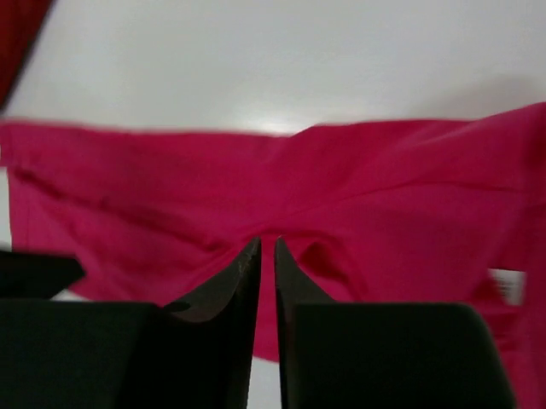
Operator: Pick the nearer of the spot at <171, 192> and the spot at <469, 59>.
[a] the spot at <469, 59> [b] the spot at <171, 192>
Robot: [a]
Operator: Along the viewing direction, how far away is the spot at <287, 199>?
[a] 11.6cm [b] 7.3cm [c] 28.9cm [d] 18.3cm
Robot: [c]
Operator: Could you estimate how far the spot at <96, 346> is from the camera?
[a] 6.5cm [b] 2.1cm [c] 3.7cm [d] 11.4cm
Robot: [c]
